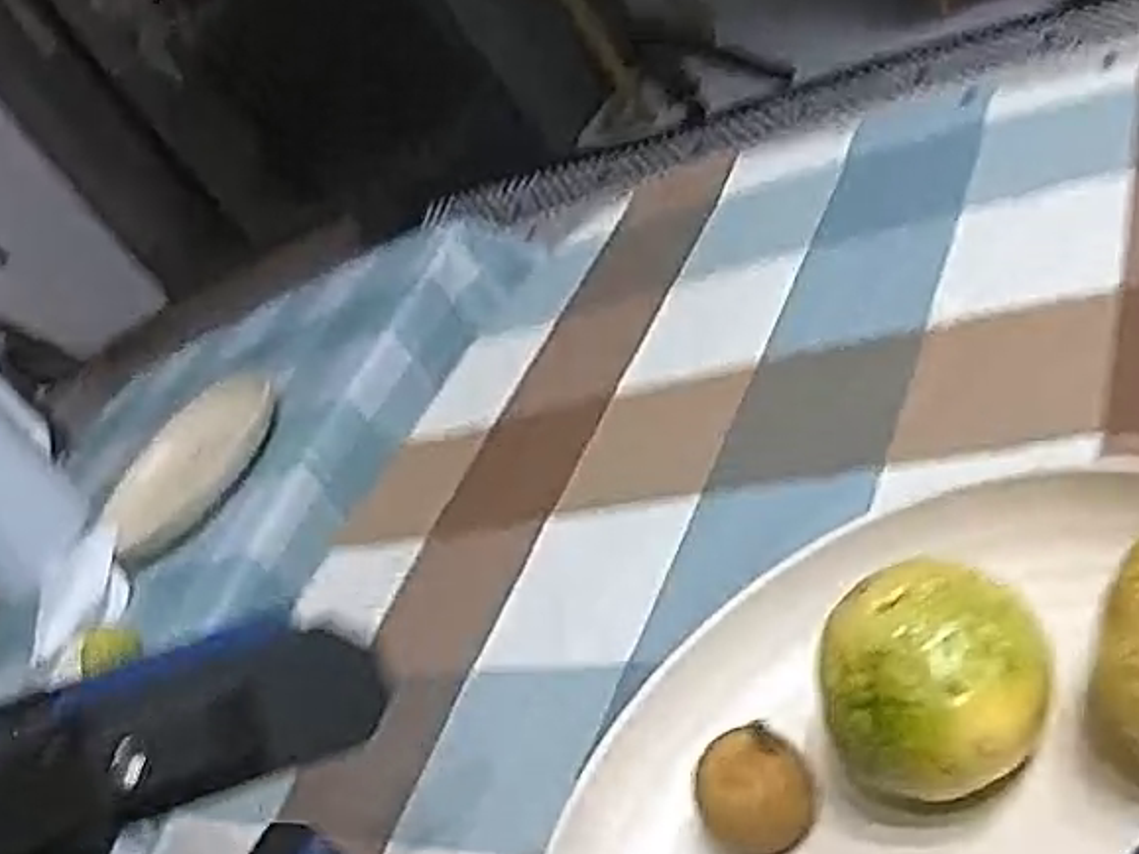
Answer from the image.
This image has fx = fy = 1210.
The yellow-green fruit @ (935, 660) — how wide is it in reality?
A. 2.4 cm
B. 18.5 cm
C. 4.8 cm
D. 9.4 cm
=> C.
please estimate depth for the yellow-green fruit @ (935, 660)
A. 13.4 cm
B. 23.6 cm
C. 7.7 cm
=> B.
